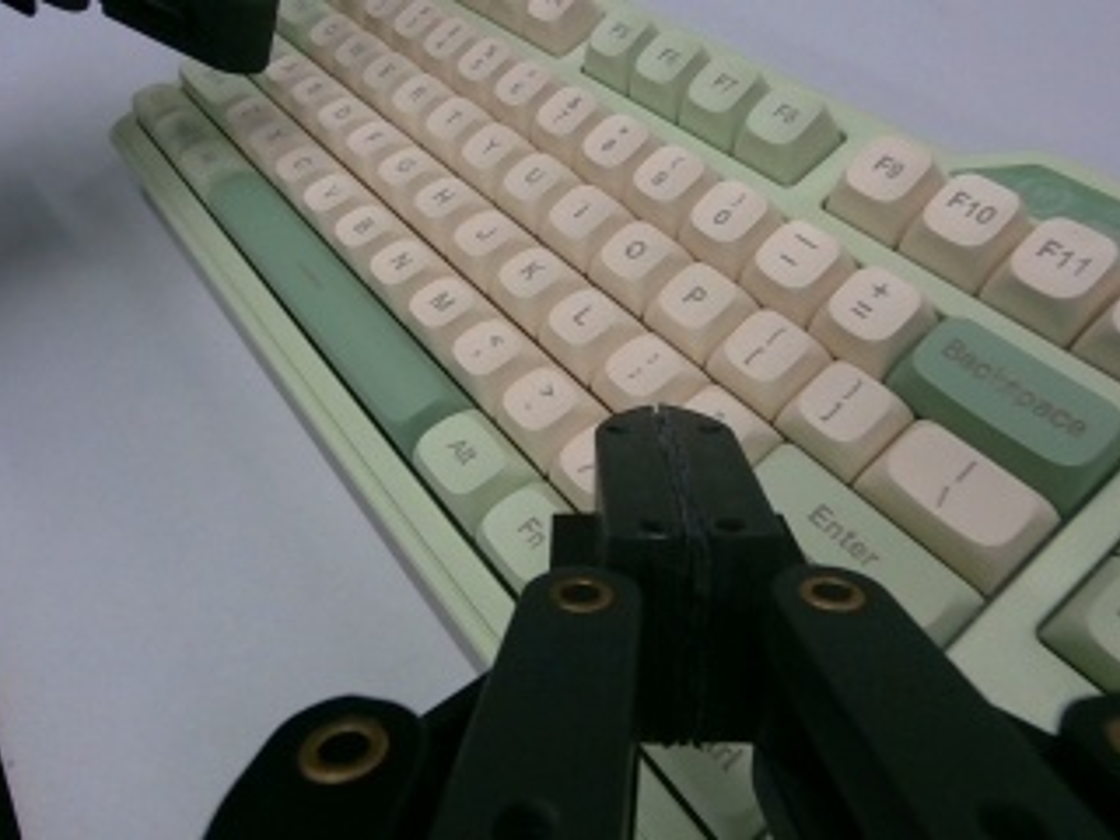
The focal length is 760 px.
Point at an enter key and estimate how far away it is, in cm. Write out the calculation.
Pixel: (848, 519)
Endpoints: (757, 464), (962, 628)
Apparent span = √((962 - 757)² + (628 - 464)²) = 263 px
Real span ≈ 4.1 cm
Distance from the camera = focal length × real span / apparent span = 760 × 4.1 / 263 = 11.8 cm
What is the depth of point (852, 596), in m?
0.07
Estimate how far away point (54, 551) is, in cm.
19.2
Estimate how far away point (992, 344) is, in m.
0.13
